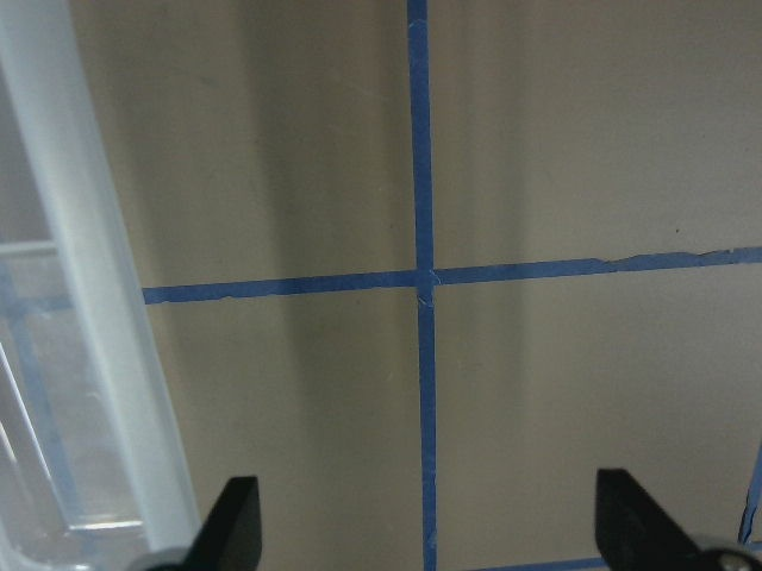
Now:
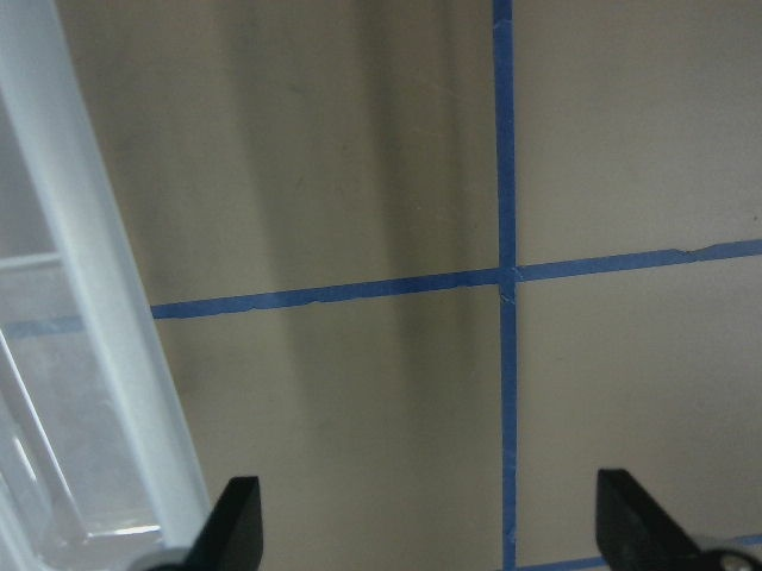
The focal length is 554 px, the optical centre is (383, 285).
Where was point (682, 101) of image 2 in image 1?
[602, 110]
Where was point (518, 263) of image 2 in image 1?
[435, 266]
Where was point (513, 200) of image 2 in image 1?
[430, 202]
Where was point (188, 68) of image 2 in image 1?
[96, 54]
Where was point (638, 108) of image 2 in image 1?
[557, 115]
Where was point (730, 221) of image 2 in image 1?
[651, 233]
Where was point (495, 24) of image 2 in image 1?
[410, 23]
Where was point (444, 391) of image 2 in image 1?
[362, 393]
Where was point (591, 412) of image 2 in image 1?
[511, 419]
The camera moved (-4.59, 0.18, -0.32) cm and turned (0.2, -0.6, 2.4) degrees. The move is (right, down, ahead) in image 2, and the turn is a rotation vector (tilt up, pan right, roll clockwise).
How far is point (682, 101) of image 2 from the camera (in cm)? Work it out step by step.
Same point in image 1: (602, 110)
Lens distortion: small
Without the rotation = (602, 110) rotated by (-0.2, 0.6, -2.4) degrees = (601, 102)
Shift in x = 601 - 682 = -81 px
Pixels from centre = 601 - 383 = 218 px
Depth = (focal length * move right - pixels from centre * move ahead) / shift = (554 * (-4.59) - 218 * (-0.32)) / (-81) = (-2542.86 - (-69.76)) / (-81) = -2473.1 / (-81) = 30.5 cm
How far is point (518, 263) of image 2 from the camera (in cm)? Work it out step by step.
Same point in image 1: (435, 266)
Lens distortion: small
Without the rotation = (435, 266) rotated by (-0.2, 0.6, -2.4) degrees = (440, 266)
Shift in x = 440 - 518 = -78 px
Pixels from centre = 440 - 383 = 57 px
Depth = (focal length * move right - pixels from centre * move ahead) / shift = (554 * (-4.59) - 57 * (-0.32)) / (-78) = (-2542.86 - (-18.24)) / (-78) = -2524.62 / (-78) = 32.4 cm
